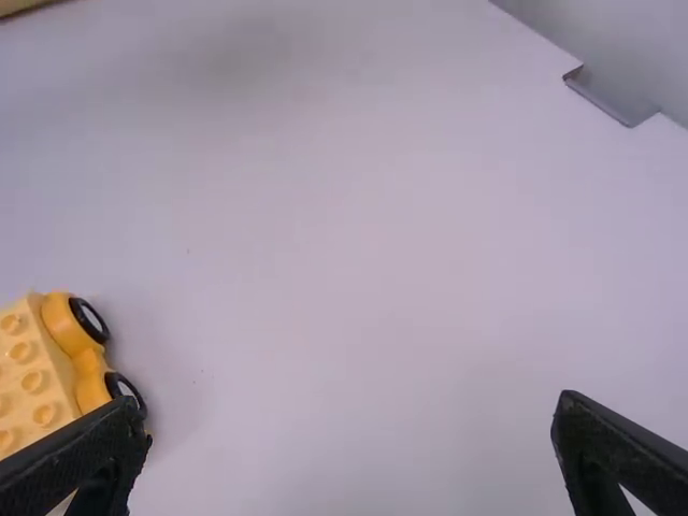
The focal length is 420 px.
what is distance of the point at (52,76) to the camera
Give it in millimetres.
about 329 millimetres

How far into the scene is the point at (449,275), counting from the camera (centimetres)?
about 23.6 centimetres

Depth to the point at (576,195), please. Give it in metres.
about 0.262 metres

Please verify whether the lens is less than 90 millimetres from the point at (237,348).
no

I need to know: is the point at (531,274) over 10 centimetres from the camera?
yes

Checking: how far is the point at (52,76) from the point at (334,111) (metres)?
about 0.229 metres

